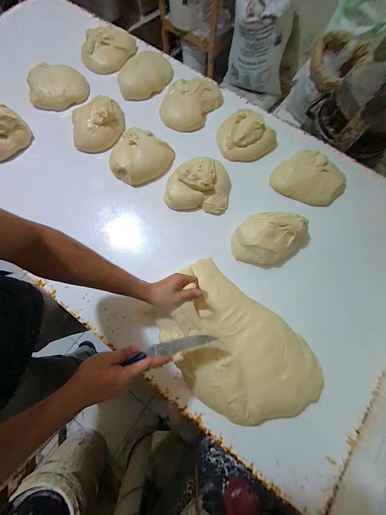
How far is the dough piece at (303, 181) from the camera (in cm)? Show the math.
Edge pixels: (269, 178), (345, 178)
Real size ≈ 25.5 cm
Size in the image = 345 - 269 = 76 px
Focal length ≈ 190 px
Distance = focal length * real size / size in the image = 190 * 25.5 / 76 = 63.8 cm
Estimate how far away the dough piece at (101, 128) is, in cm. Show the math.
Edge pixels: (98, 95), (98, 153)
Real size ≈ 20.7 cm
Size in the image = 153 - 95 = 58 px
Distance = focal length * real size / size in the image = 190 * 20.7 / 58 = 67.8 cm
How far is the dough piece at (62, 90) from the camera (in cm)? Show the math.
Edge pixels: (28, 87), (89, 87)
Real size ≈ 23.7 cm
Size in the image = 89 - 28 = 61 px
Distance = focal length * real size / size in the image = 190 * 23.7 / 61 = 73.8 cm
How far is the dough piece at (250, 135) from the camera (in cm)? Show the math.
Edge pixels: (216, 135), (276, 135)
Real size ≈ 21.0 cm
Size in the image = 276 - 216 = 60 px
Distance = focal length * real size / size in the image = 190 * 21.0 / 60 = 66.5 cm
